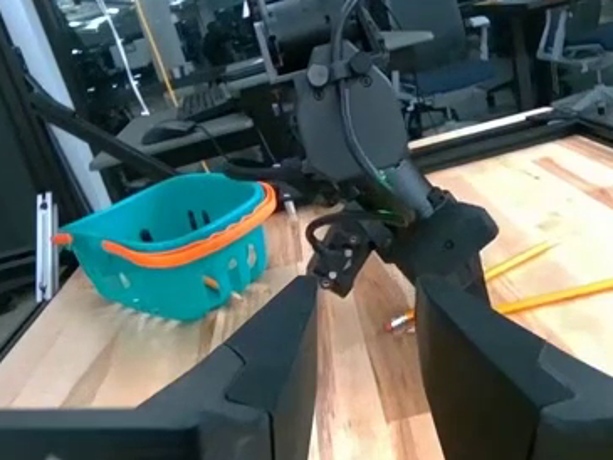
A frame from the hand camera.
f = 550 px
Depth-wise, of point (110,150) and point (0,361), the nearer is point (0,361).
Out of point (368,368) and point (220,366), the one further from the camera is point (368,368).
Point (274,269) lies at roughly 23.4 inches from the camera.
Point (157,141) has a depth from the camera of 46.8 inches.
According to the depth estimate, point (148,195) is 26.4 inches from the camera.
